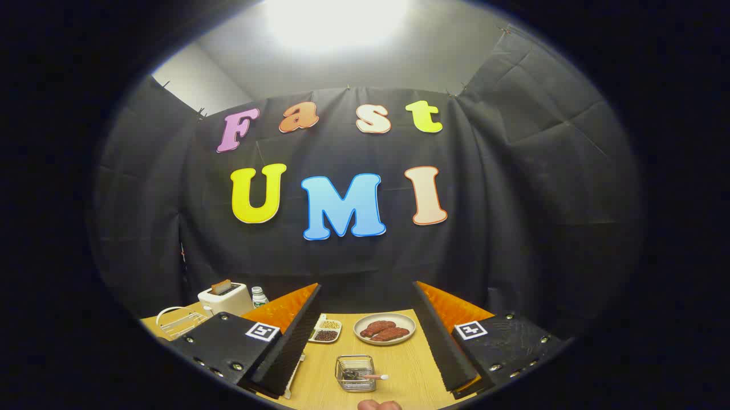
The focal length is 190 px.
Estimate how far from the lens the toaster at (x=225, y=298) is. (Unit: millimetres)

376

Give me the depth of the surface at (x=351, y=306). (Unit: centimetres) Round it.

69

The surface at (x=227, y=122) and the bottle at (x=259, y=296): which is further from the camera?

surface at (x=227, y=122)

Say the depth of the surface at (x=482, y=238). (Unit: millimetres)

721

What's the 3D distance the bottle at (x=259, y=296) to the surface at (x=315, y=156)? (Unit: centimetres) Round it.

66

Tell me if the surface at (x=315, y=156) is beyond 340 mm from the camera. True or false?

true

